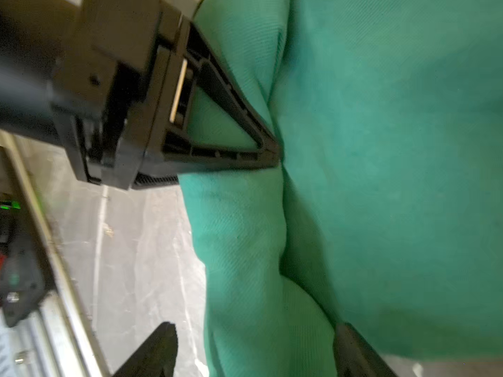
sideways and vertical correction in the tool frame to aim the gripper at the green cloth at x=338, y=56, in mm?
48 millimetres to the right / 96 millimetres up
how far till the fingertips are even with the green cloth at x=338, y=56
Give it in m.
roughly 0.085 metres
